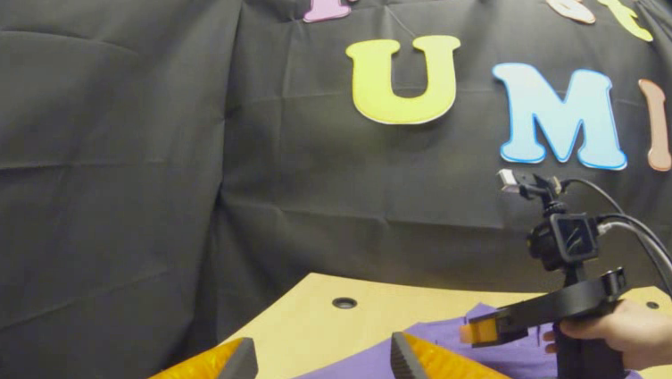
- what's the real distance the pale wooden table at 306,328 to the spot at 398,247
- 41.5 centimeters
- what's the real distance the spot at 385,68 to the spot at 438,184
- 45.8 centimeters
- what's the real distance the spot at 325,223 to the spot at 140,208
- 62.4 centimeters
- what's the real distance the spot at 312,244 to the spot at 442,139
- 55.0 centimeters
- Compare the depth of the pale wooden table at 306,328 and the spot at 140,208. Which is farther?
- The spot at 140,208
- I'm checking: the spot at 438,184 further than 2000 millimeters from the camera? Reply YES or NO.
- NO
